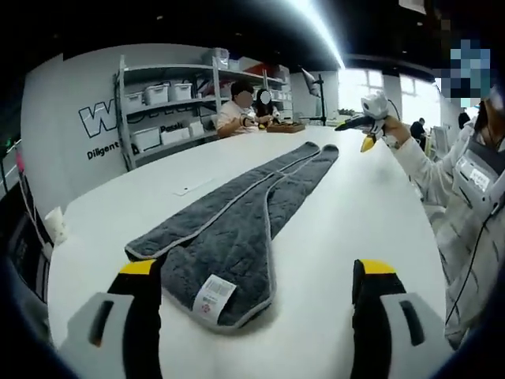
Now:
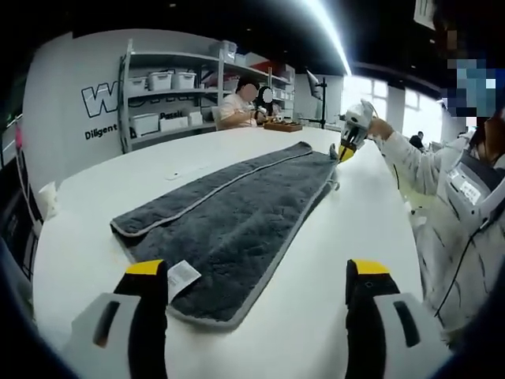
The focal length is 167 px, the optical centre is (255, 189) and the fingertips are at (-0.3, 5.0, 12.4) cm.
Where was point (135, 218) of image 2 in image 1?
[150, 239]
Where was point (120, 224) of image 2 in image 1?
[135, 248]
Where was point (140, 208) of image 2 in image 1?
[154, 230]
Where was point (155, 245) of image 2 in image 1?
[179, 268]
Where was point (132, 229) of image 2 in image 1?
[149, 251]
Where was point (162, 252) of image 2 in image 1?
[188, 274]
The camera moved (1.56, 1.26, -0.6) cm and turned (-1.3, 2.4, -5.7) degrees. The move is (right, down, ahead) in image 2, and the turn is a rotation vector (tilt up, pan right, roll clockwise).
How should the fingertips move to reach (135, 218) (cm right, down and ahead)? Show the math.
In image 1: (150, 239)
Lens distortion: too large to triangulate
Depth: about 22.1 cm
Right of the camera: about -19.8 cm
Down from the camera: about 4.8 cm
Offset = (right, down, depth) - fingertips = (-19.8, 4.8, 22.1) - (-0.3, 5.0, 12.4) = (-19.5, -0.2, 9.7) cm
Would closing now pinch that exact spot? no
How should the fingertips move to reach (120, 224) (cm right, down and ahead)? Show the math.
In image 1: (135, 248)
Lens distortion: too large to triangulate
Depth: about 19.8 cm
Right of the camera: about -21.6 cm
Down from the camera: about 5.7 cm
Offset = (right, down, depth) - fingertips = (-21.6, 5.7, 19.8) - (-0.3, 5.0, 12.4) = (-21.3, 0.7, 7.4) cm
Would closing now pinch that exact spot? no
